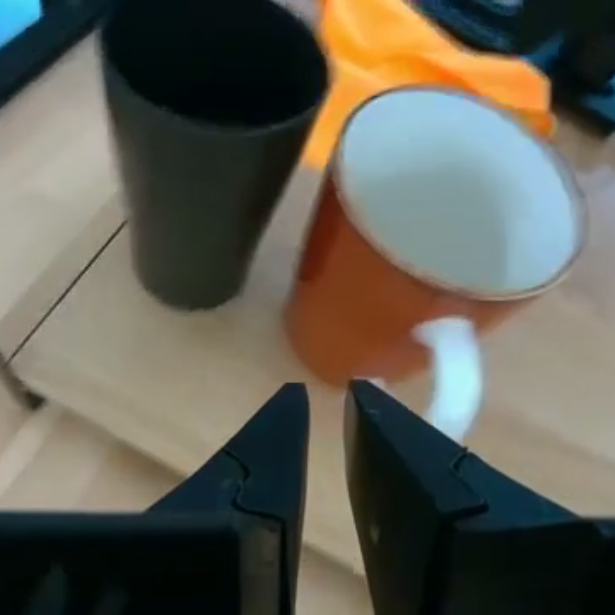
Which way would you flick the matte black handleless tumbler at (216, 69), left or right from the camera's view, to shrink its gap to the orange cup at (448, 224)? Right.
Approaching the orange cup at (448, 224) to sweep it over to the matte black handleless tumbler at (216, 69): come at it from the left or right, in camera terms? Right.
